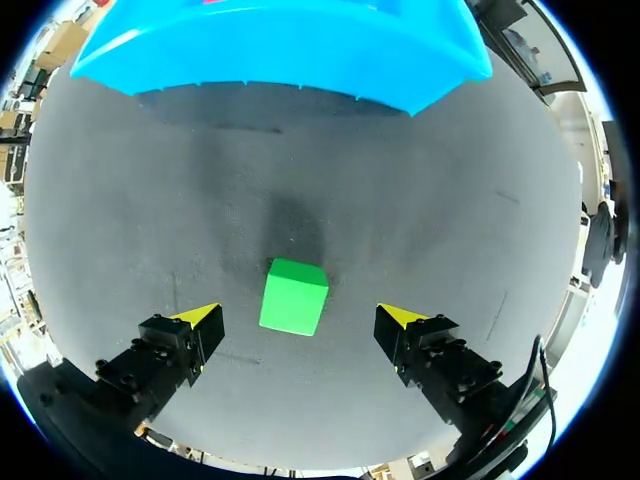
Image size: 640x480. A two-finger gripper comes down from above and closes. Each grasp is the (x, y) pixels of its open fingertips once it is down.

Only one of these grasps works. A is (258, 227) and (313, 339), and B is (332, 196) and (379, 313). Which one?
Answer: A

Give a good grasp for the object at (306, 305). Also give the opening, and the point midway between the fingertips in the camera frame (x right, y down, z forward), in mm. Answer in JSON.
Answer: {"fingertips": [[249, 279], [337, 298]], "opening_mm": 51, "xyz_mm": [-8, 31, 114]}

